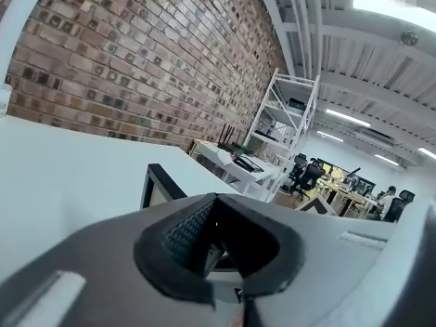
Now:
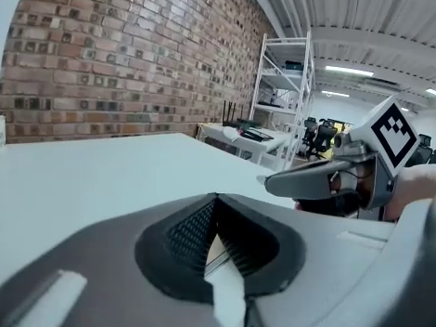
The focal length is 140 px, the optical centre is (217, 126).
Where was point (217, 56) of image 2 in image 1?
[228, 80]
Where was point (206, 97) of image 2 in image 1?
[208, 115]
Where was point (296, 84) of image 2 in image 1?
[295, 121]
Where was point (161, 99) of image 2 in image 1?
[167, 109]
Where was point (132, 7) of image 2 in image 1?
[163, 14]
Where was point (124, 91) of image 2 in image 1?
[134, 92]
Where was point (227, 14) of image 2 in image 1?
[247, 43]
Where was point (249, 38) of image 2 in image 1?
[261, 69]
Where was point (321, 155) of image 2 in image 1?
[304, 193]
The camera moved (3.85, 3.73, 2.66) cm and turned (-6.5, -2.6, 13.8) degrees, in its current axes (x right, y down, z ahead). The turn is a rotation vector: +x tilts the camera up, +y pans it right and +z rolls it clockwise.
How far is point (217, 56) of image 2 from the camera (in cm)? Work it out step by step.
Same point in image 1: (228, 80)
Lens distortion: too large to triangulate
Depth ≈ 118.3 cm
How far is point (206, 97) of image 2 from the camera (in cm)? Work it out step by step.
Same point in image 1: (208, 115)
Lens distortion: small
Corrected for the turn = (208, 115) rotated by (6.5, 2.6, -13.8) degrees = (210, 101)
Shift in x = 210 − 206 = 4 px, too small to triangulate
Depth ≈ 119.9 cm
